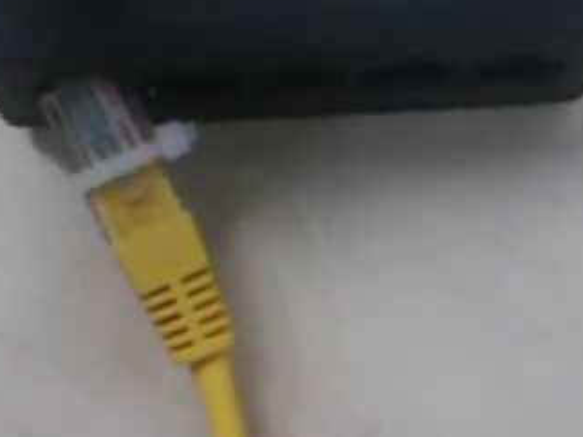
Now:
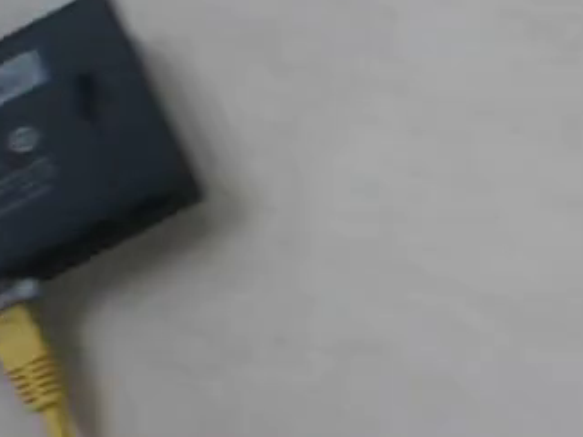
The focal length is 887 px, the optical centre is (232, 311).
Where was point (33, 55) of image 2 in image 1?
out of view
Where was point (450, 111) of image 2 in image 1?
out of view
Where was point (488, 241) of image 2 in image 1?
out of view
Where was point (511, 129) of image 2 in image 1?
out of view
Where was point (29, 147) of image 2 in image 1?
out of view
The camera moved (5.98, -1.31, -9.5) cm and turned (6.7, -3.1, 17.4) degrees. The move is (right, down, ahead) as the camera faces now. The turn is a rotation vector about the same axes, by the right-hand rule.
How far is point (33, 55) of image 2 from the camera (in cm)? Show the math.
Match in image 1: out of view, so can't triangulate
Depth ~ 21.1 cm
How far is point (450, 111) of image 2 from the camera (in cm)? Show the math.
Match in image 1: out of view, so can't triangulate
Depth ~ 23.1 cm
